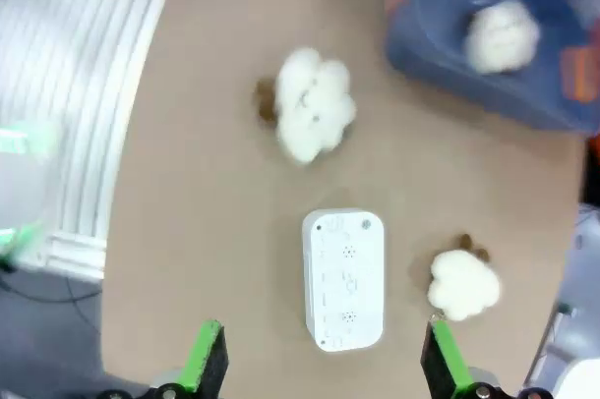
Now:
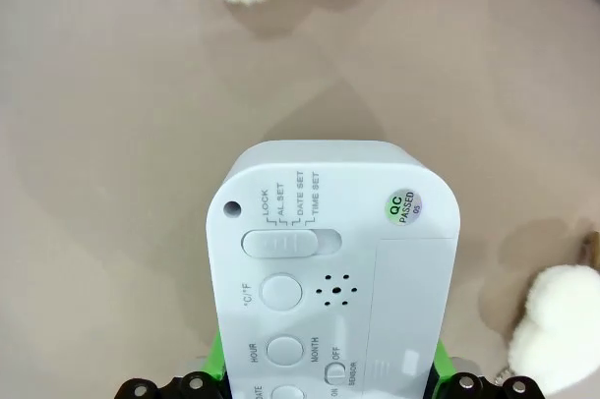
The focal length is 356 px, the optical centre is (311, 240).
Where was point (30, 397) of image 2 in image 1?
[156, 369]
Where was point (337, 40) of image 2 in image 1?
[337, 169]
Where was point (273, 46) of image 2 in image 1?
[313, 173]
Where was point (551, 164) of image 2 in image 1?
[433, 206]
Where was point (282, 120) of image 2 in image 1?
[318, 202]
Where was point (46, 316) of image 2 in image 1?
[191, 303]
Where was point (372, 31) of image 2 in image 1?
[349, 164]
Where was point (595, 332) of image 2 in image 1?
[473, 281]
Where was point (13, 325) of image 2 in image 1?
[161, 314]
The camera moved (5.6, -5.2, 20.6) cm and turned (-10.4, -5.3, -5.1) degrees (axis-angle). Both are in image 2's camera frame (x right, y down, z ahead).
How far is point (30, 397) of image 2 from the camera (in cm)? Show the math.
In image 1: (156, 369)
Lens distortion: too large to triangulate
Estimated depth ≈ 18.1 cm
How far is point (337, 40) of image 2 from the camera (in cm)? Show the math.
In image 1: (337, 169)
Lens distortion: too large to triangulate
Estimated depth ≈ 12.1 cm
